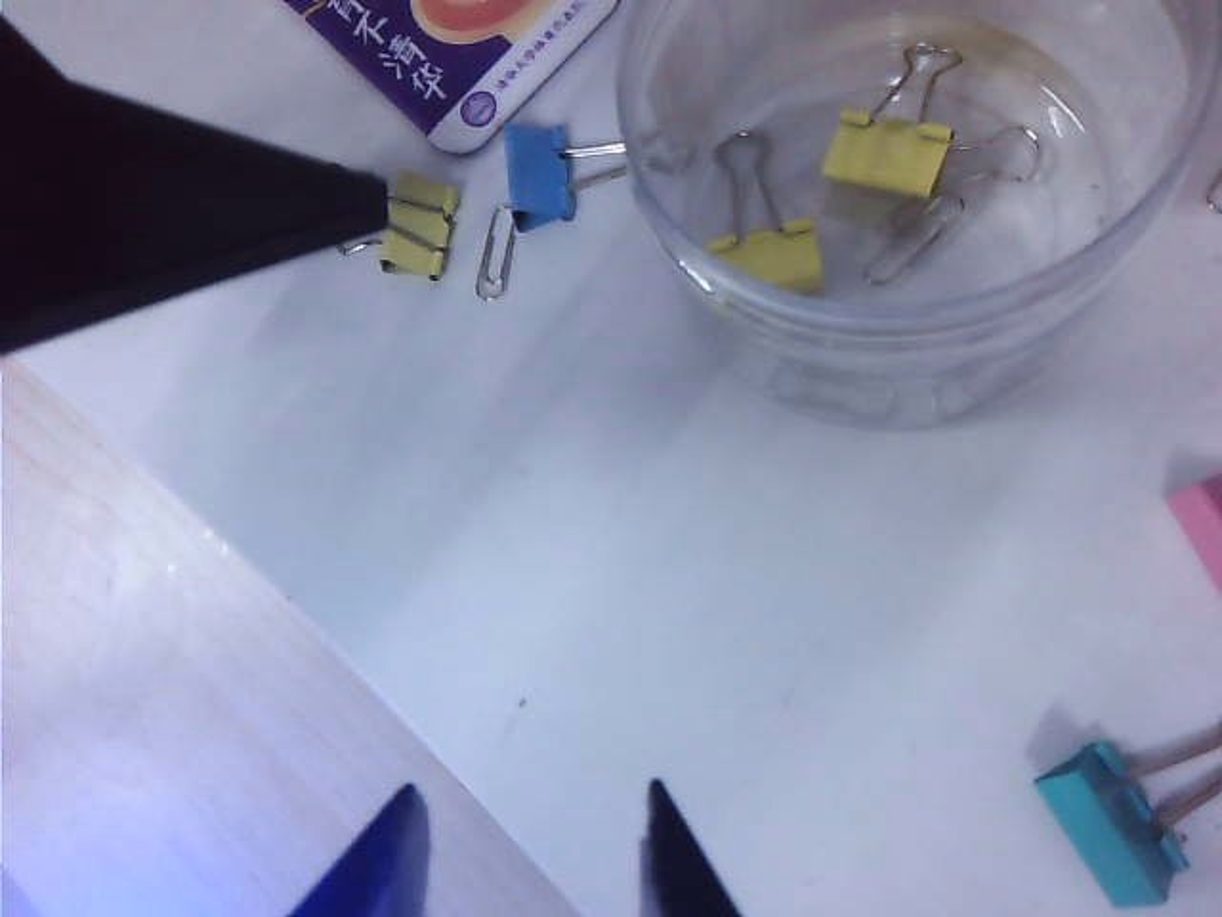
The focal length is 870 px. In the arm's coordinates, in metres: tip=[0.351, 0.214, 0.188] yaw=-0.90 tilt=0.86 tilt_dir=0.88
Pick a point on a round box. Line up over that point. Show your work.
Round box: at (917, 211)
Going straight down, the gripper lands at: (693, 752)
Error right in the picture ≈ 0.055 m
Error up in the picture ≈ 0.122 m
Picture right, in the arm's axes = (cos(yaw), sin(yaw)) = (cos(-0.90), sin(-0.90)) = (0.622, -0.783)
Picture up, in the arm's axes = (-sin(yaw), cos(yaw)) = (0.783, 0.622)
Move = error right × picture right + error up × picture up = 0.055 × (0.622, -0.783) + 0.122 × (0.783, 0.622) = (0.130, 0.033) m
New position = tip + move = (0.351, 0.214) + (0.130, 0.033) = (0.481, 0.247) m
Distance to move = √(0.130² + 0.033²) = 0.134 m
Lined up before moving (within 0.02 m)? 0.134 ≥ 0.02, so no
